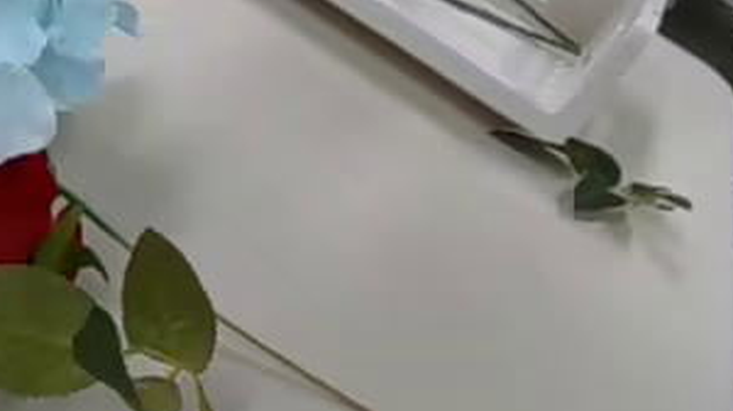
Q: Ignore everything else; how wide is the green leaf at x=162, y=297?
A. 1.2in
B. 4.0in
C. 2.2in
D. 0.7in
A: A. 1.2in
